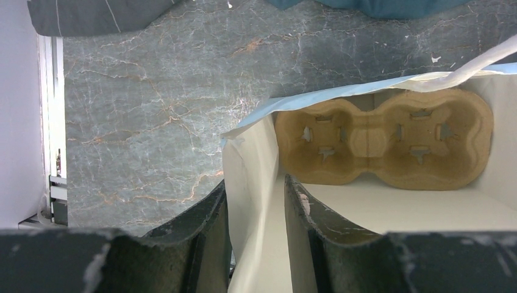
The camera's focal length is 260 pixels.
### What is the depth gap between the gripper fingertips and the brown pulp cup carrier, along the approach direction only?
approximately 10.6 cm

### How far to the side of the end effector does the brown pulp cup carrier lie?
right: 17.3 cm

